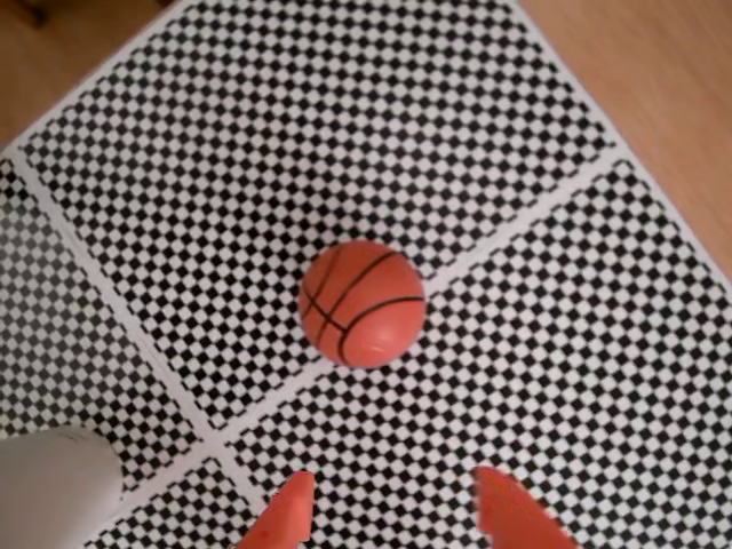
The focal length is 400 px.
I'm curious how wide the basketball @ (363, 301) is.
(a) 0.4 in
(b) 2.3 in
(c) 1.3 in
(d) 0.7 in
(b)
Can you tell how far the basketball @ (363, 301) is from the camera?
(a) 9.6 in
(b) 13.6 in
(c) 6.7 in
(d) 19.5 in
(c)
